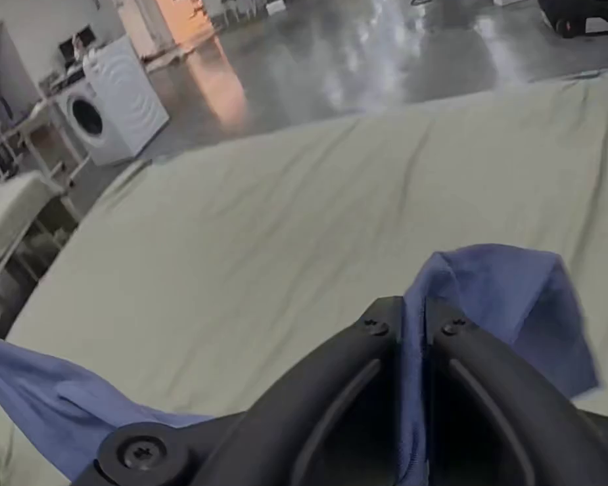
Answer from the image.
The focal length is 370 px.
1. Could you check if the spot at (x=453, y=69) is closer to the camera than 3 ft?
no
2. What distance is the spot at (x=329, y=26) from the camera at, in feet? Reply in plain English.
11.4 ft or so.
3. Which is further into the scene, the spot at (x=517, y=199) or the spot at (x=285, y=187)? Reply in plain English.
The spot at (x=285, y=187) is the more distant one.
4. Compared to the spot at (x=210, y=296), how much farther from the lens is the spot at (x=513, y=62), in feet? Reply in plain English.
3.1 ft, approximately.
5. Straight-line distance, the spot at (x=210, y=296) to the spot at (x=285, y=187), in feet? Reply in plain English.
My estimate is 1.0 ft.
